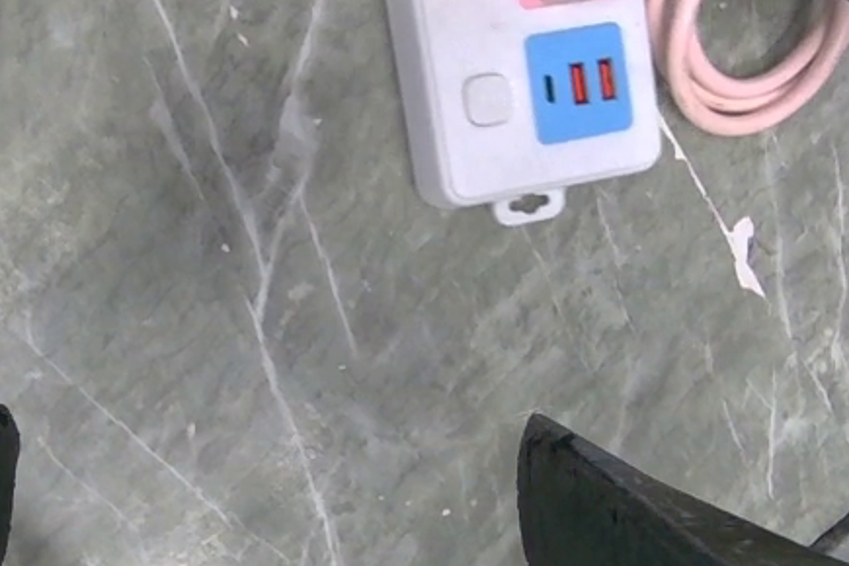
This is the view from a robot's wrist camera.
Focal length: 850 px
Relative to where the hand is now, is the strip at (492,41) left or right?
Relative to the end effector, the strip at (492,41) falls on the right.

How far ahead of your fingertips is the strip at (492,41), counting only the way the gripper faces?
The approach depth from the fingertips to the strip at (492,41) is about 5.9in.

